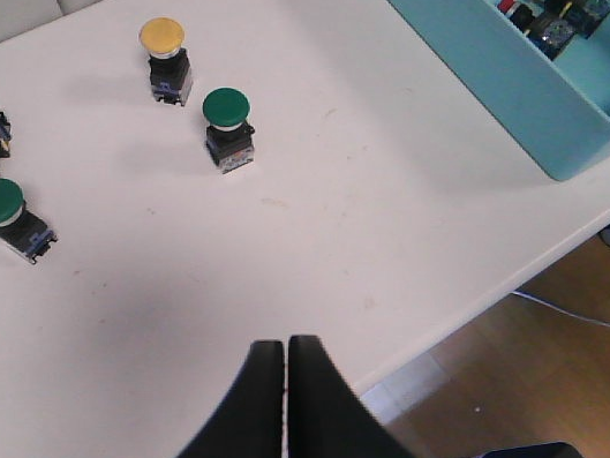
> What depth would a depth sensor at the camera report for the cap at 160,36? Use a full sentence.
The camera's distance to the cap at 160,36 comes out to 484 mm.
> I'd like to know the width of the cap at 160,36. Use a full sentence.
Measured across, the cap at 160,36 comes to 36 mm.
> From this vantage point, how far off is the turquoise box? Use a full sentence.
The turquoise box appears at a camera distance of 449 mm.
